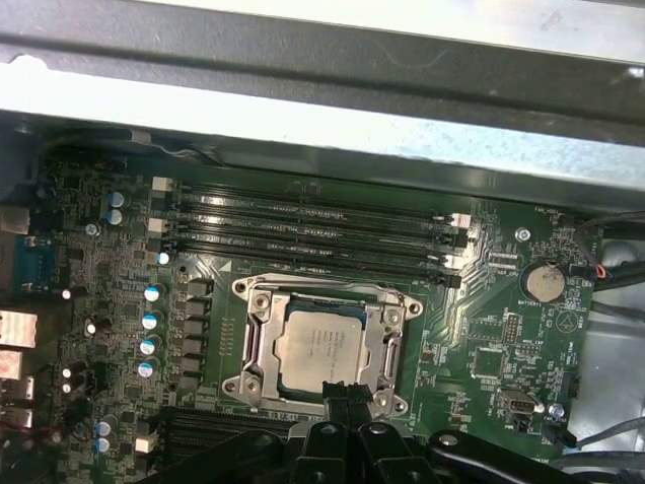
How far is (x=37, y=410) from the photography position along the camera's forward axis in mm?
211

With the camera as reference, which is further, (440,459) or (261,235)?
(261,235)

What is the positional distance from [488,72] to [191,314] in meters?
0.190

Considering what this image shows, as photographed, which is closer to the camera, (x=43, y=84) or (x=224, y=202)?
(x=43, y=84)

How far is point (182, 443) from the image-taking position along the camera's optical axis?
0.221 metres

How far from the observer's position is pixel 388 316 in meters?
0.214

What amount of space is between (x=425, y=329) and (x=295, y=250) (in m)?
0.084

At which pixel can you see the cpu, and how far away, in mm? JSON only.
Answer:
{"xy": [320, 347], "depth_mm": 213}

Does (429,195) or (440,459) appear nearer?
(440,459)

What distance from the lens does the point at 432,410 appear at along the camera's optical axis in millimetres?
224

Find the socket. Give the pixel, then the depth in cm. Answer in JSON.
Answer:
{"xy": [264, 349], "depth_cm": 21.4}

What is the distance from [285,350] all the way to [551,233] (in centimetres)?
15.7

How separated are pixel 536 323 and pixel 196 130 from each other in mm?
219

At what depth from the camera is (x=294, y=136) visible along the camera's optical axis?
0.212ft

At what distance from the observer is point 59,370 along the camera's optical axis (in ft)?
0.719

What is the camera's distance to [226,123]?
0.064 meters

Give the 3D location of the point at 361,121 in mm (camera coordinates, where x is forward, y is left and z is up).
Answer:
(64, -6, 19)

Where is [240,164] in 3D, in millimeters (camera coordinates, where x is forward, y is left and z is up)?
(212, 43, 41)

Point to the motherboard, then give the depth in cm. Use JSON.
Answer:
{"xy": [495, 349], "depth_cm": 22.2}

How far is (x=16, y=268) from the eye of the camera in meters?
0.206
